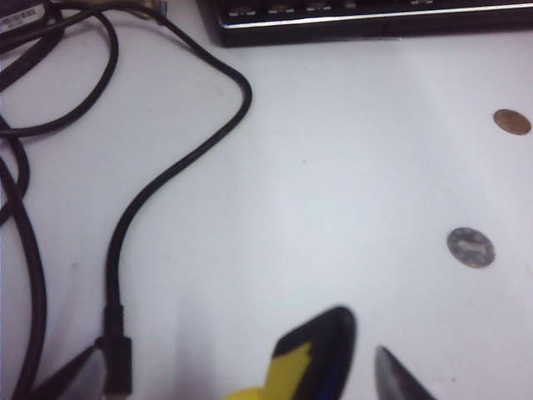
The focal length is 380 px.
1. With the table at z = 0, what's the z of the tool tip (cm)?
2.9
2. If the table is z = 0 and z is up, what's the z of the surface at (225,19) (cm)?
1.5
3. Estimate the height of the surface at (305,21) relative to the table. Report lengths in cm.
1.5
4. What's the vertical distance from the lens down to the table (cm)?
12.8
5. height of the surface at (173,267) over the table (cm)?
0.0
